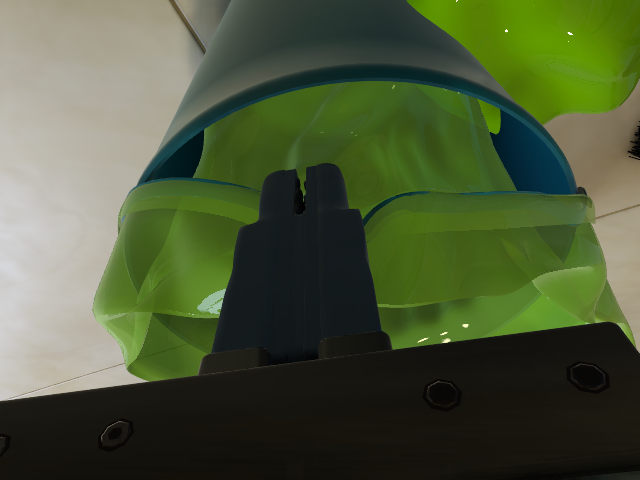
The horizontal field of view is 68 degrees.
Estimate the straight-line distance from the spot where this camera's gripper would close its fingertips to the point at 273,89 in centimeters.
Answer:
5.6

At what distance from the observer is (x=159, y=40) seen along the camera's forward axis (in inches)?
17.15

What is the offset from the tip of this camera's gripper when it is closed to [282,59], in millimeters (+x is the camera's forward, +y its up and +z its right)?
(51, 66, -13)

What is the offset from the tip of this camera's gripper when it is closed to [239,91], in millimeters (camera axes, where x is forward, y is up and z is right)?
(37, 48, -29)

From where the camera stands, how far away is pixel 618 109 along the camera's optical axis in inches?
20.37

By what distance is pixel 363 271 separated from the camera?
9.8 centimetres

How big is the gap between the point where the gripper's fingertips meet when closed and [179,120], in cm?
10.4

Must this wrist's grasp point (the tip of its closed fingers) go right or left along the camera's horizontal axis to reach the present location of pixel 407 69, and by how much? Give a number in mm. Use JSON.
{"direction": "right", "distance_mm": 37}

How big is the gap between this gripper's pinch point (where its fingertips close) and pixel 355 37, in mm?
99

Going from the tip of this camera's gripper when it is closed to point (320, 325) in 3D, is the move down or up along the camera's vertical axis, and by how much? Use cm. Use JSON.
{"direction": "down", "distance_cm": 2.7}

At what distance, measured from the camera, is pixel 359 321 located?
86mm

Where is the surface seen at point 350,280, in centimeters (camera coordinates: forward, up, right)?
(9.6, -0.8, 0.6)

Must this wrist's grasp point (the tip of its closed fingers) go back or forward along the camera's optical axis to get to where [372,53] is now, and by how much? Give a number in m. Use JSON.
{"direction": "forward", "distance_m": 0.044}

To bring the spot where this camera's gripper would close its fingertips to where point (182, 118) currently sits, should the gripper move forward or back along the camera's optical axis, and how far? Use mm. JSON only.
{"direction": "forward", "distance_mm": 67}

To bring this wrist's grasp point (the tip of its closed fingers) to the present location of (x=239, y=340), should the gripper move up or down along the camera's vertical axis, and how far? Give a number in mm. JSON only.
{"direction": "down", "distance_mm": 30}

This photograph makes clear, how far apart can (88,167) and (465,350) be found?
0.556 metres

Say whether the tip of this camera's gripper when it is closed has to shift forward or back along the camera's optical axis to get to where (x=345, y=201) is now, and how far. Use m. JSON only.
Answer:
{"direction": "back", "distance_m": 0.024}

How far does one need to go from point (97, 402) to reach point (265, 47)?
0.191 meters

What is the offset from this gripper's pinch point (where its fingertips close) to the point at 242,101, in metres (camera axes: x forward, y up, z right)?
(0.031, 0.043, -0.027)

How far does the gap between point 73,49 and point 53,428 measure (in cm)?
46.3
